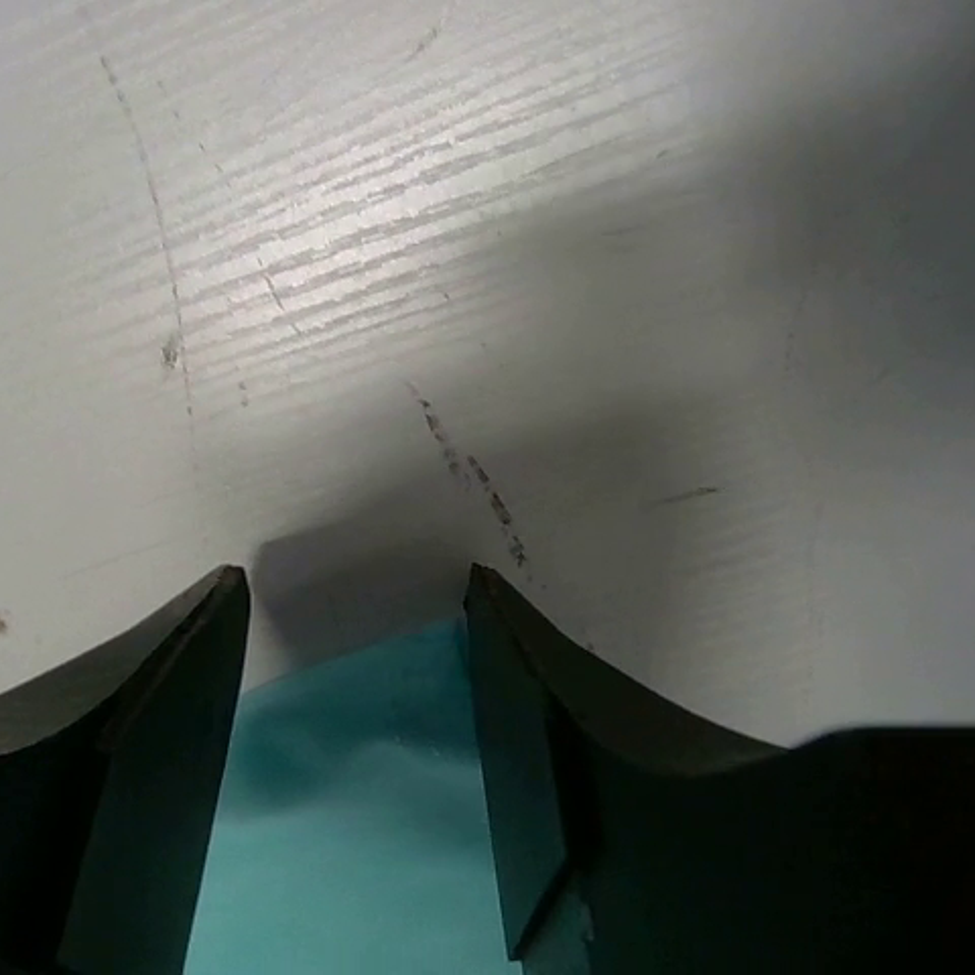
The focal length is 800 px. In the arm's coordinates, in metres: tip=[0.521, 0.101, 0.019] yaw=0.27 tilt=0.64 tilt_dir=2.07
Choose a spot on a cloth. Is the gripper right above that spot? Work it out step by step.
Cloth: pixel (352, 862)
Going straight down, the gripper lands at: (361, 580)
Gap right in the image ≈ -0.003 m
Gap up in the image ≈ -0.067 m
Image right, in the arm's axes = (cos(yaw), sin(yaw)) = (cos(0.27), sin(0.27)) = (0.964, 0.267)
Image up, in the arm's axes = (-sin(yaw), cos(yaw)) = (-0.267, 0.964)
Move = gap right × image right + gap up × image up = -0.003 × (0.964, 0.267) + (-0.067) × (-0.267, 0.964) = (0.015, -0.065) m
New position = tip + move = (0.521, 0.101) + (0.015, -0.065) = (0.536, 0.036) m
Length of the move = √(0.015² + (-0.065)²) = 0.067 m
Lined up (within 0.02 m)? 0.067 ≥ 0.02, so no
